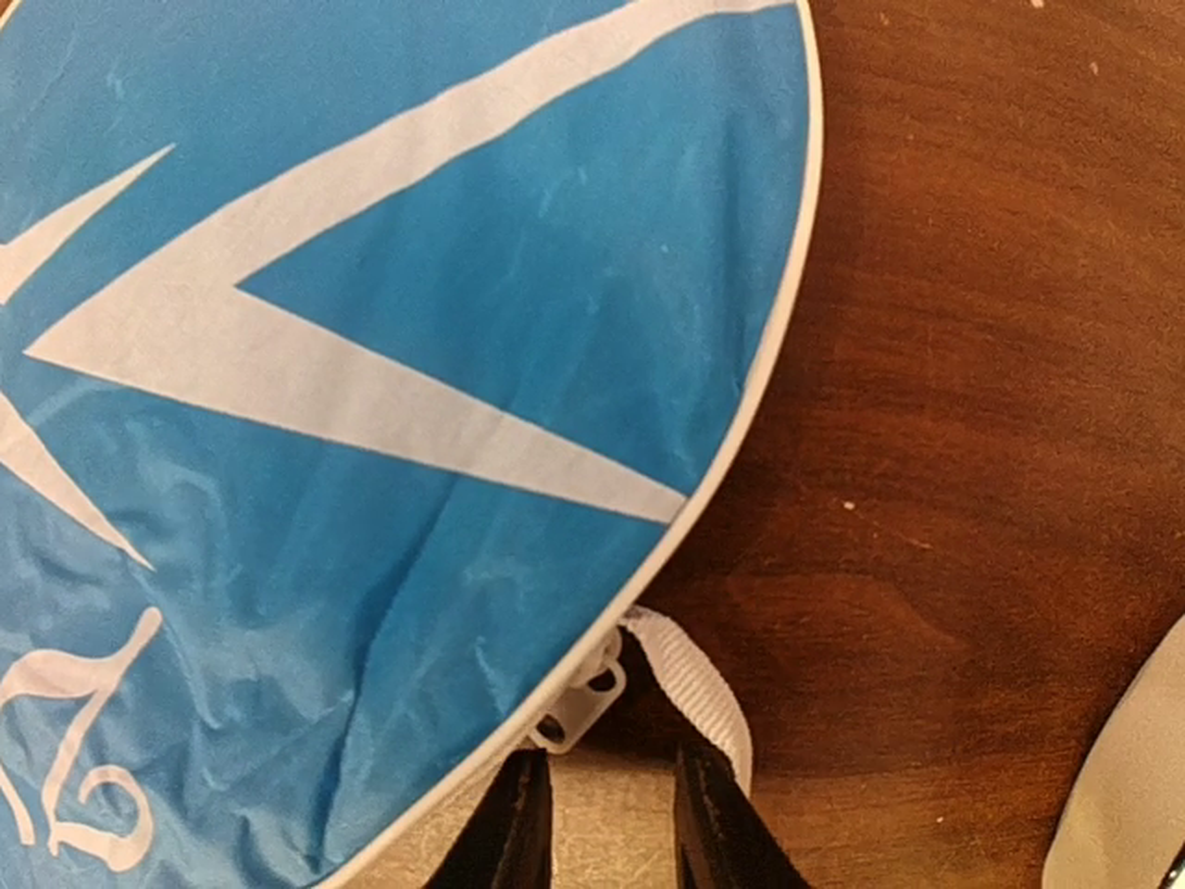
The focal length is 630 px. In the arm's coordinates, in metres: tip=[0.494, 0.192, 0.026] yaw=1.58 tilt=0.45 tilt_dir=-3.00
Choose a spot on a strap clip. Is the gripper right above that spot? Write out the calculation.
Strap clip: at (591, 695)
Where the gripper would land: (615, 752)
Gap right in the image ≈ -0.004 m
Gap up in the image ≈ 0.012 m
Image right, in the arm's axes = (cos(yaw), sin(yaw)) = (cos(1.58), sin(1.58)) = (-0.009, 1.000)
Image up, in the arm's axes = (-sin(yaw), cos(yaw)) = (-1.000, -0.009)
Move = gap right · image right + gap up · image up = -0.004 · (-0.009, 1.000) + 0.012 · (-1.000, -0.009) = (-0.012, -0.004) m
New position = tip + move = (0.494, 0.192) + (-0.012, -0.004) = (0.482, 0.188) m
Distance to move = √((-0.012)² + (-0.004)²) = 0.013 m
Lined up (within 0.02 m)? 0.013 < 0.02, so yes
